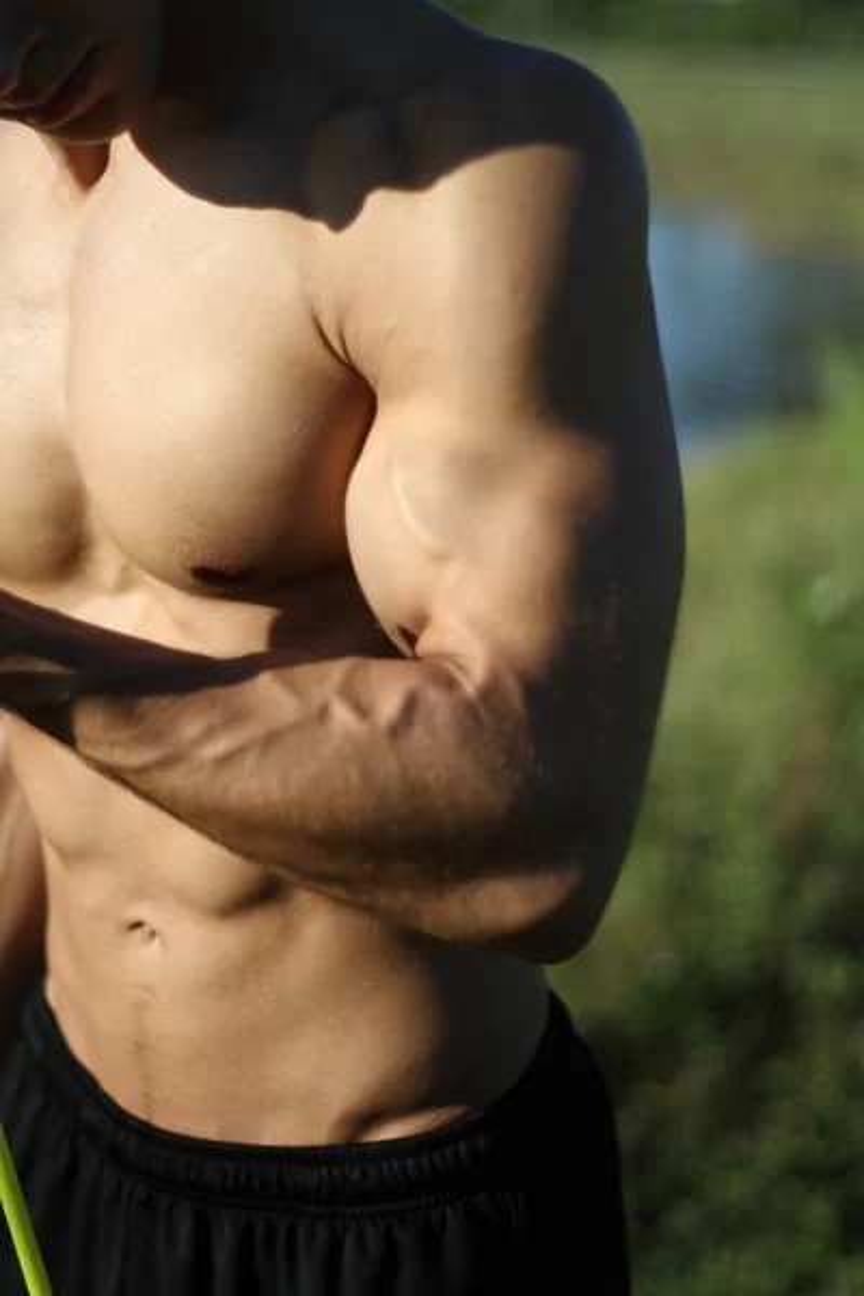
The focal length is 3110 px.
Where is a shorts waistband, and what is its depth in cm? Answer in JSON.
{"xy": [316, 1167], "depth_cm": 178.4}
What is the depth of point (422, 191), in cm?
151.9
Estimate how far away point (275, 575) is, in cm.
163.7
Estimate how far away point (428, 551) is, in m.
1.497
